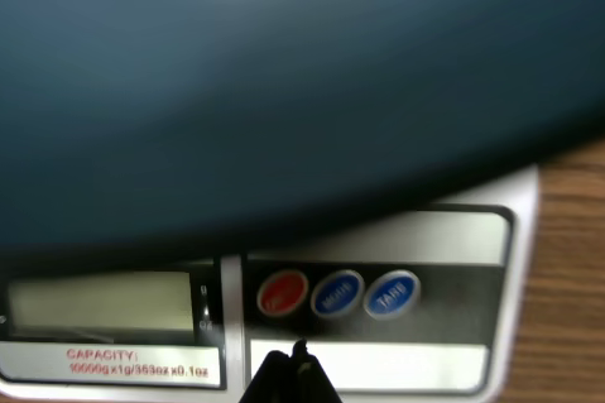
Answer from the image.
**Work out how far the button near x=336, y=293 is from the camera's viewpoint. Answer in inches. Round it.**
Roughly 4 in

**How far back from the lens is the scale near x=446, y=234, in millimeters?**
Roughly 102 mm

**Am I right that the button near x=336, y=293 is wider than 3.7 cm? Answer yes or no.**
No

